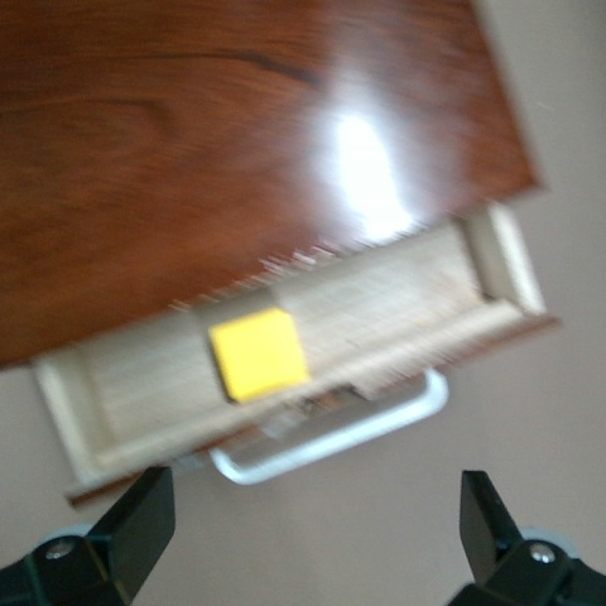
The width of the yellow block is 6 cm.
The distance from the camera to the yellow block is 36 cm.
